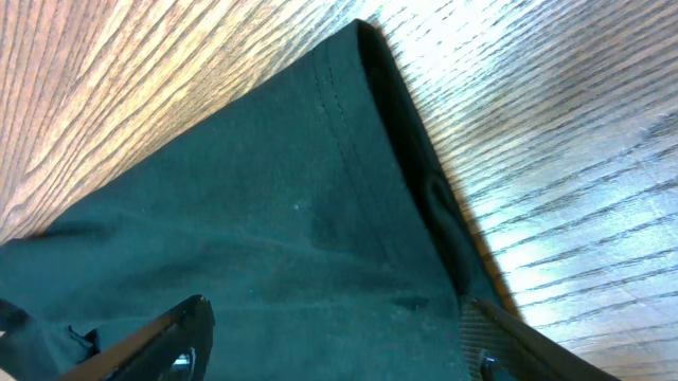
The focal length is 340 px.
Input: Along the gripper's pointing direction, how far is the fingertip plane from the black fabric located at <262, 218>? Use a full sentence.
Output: The axial distance from the jaws to the black fabric located at <262, 218> is 8.4 cm.
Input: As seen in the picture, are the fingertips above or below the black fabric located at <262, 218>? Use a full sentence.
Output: In the picture, the fingertips are below the black fabric located at <262, 218>.
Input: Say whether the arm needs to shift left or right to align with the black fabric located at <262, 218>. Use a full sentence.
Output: To bring the tool in line with the black fabric located at <262, 218>, nudge it left.
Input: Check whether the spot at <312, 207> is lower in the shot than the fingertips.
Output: No.
